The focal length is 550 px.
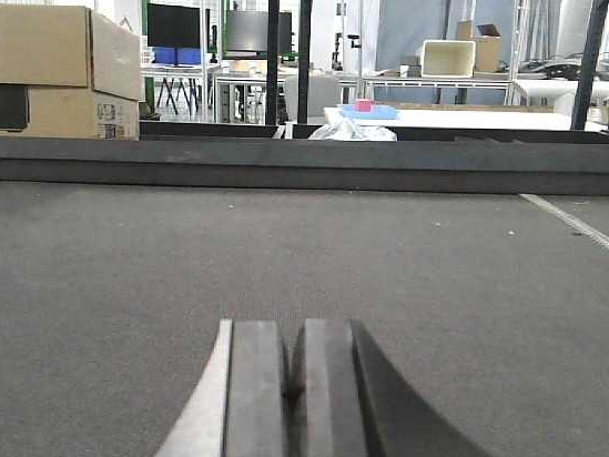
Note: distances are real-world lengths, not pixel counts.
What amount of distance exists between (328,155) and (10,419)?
0.64 metres

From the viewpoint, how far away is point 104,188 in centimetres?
89.2

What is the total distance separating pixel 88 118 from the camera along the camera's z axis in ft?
2.98

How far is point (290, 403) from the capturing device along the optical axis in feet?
0.30

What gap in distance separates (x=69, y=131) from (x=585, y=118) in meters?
1.54

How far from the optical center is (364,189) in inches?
36.06

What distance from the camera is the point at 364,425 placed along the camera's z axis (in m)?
0.09

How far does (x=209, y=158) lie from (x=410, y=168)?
13.12 inches

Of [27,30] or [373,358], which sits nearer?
[373,358]

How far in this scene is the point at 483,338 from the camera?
477 mm

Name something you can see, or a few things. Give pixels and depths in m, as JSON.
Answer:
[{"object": "belt", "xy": [266, 253], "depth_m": 0.644}]

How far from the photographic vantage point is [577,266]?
636mm

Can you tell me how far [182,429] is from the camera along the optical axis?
0.277 ft

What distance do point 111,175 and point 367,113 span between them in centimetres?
136.5

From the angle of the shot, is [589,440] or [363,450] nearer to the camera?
[363,450]

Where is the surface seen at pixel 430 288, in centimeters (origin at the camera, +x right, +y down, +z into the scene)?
(12.9, 6.2, 56.6)

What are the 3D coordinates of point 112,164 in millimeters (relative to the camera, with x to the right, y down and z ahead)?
(-319, -106, 903)

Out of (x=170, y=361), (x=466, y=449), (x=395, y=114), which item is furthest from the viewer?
(x=395, y=114)
